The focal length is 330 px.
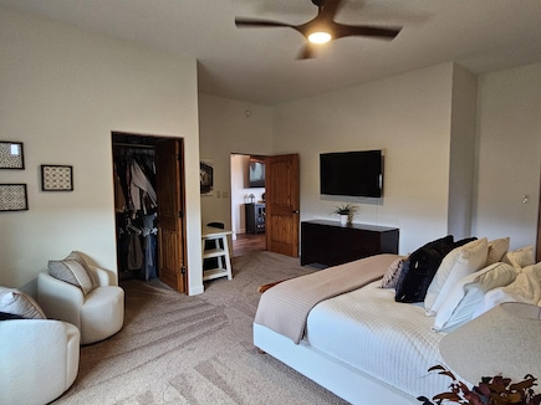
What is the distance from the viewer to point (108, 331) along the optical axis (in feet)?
10.1

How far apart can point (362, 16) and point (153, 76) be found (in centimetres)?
235

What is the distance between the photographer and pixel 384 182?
4943mm

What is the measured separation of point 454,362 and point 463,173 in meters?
4.28

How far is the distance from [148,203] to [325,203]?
2917 mm

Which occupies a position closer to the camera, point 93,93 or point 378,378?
point 378,378

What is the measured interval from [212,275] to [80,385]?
241 cm

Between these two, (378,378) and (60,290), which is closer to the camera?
(378,378)

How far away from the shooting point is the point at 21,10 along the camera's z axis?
3090mm

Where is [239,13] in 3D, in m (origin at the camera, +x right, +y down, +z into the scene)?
(-0.27, -1.71, 3.01)

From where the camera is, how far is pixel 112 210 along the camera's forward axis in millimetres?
3636

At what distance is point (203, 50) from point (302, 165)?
2.87 metres

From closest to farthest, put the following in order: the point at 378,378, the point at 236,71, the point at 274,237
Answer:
the point at 378,378 → the point at 236,71 → the point at 274,237

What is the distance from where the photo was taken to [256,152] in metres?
6.53

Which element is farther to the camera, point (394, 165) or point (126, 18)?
point (394, 165)

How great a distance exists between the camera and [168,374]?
251 cm

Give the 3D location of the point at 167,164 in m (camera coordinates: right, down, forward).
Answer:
(-1.33, -0.49, 4.40)

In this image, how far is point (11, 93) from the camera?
10.0ft

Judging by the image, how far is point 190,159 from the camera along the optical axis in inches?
163

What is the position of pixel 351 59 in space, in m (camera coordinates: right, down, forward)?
(1.02, -1.79, 4.06)

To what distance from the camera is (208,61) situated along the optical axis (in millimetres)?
4232

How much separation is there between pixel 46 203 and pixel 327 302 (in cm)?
279

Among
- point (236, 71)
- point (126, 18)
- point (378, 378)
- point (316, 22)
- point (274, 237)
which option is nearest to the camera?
point (378, 378)
